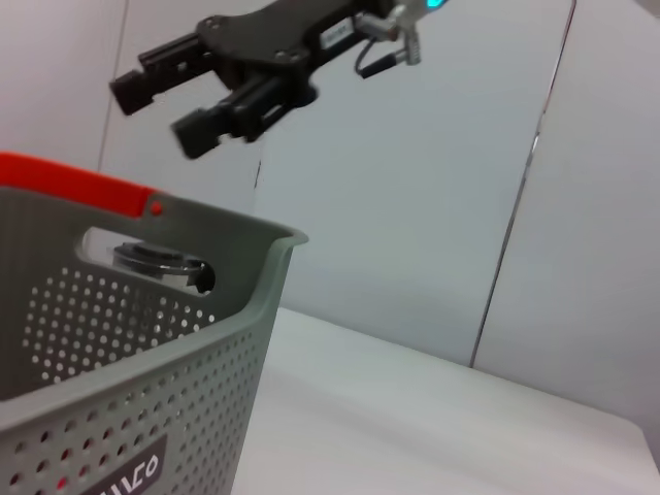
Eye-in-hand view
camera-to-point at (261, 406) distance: 0.60 metres
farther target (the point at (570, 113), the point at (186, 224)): The point at (570, 113)
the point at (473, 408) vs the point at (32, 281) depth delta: 0.26 metres
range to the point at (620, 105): 0.82 metres
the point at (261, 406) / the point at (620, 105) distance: 0.59 metres
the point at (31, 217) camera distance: 0.46 metres
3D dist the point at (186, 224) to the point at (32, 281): 0.13 metres
